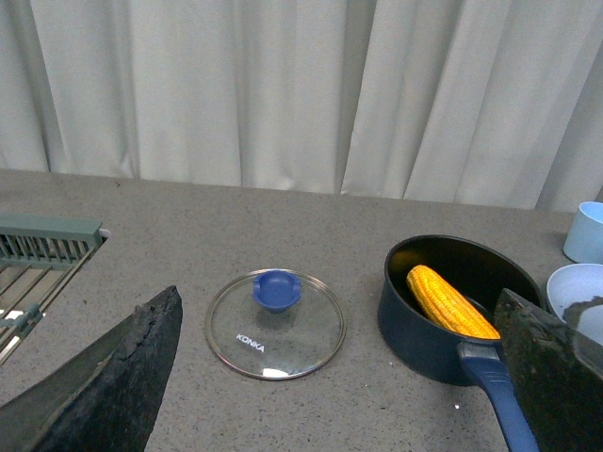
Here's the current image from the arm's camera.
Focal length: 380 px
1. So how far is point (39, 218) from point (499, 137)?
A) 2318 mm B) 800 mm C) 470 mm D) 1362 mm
B
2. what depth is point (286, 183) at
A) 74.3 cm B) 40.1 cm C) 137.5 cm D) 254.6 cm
A
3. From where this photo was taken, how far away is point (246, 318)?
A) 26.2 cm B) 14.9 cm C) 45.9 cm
C
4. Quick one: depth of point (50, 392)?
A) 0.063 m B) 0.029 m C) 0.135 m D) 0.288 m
A
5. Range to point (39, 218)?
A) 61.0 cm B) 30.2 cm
A
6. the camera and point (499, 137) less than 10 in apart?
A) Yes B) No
B
